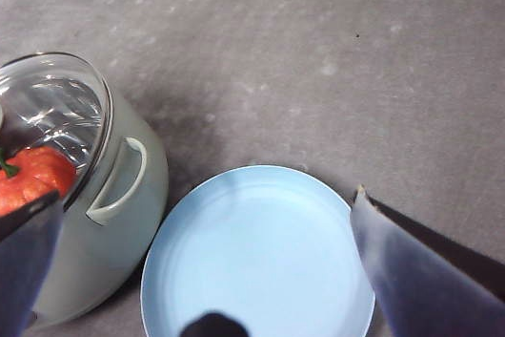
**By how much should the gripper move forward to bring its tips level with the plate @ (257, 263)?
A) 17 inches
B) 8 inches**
B)

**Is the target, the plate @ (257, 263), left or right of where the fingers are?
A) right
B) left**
A)

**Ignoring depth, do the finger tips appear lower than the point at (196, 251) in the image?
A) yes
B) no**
B)

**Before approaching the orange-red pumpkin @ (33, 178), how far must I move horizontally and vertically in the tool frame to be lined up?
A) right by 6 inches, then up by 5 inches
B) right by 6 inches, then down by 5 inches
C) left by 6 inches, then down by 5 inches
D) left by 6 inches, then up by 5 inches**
C)

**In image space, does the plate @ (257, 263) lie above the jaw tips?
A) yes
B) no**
B)

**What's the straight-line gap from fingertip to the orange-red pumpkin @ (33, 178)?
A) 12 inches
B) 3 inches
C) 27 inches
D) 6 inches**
A)

